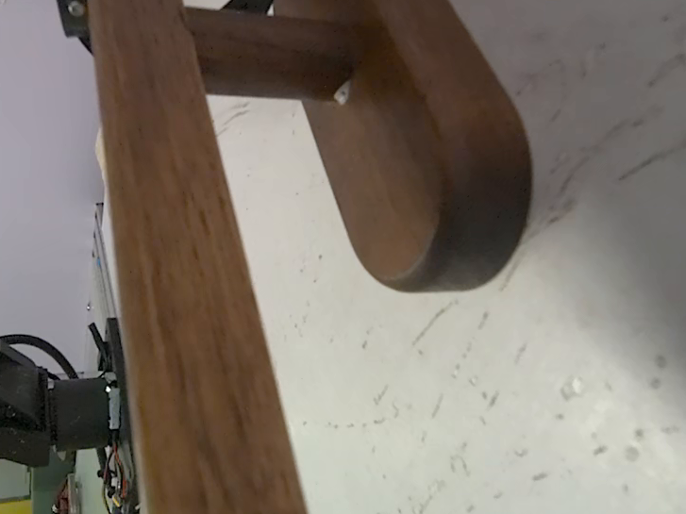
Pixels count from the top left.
Query: Tell me if the spot at pixel (504, 251) is nearer to the camera than 300mm.
A. Yes
B. No
Result: A. Yes
Query: What's the camera depth reading for the spot at pixel (406, 210)?
A. 232mm
B. 145mm
C. 90mm
D. 373mm
Result: B. 145mm
Query: Compute the depth of the spot at pixel (58, 276) in camera coordinates.
A. 254mm
B. 837mm
C. 461mm
Result: B. 837mm
Query: How much depth separates the spot at pixel (171, 348) from the spot at pixel (415, 102)?
A. 37mm
B. 55mm
Result: B. 55mm
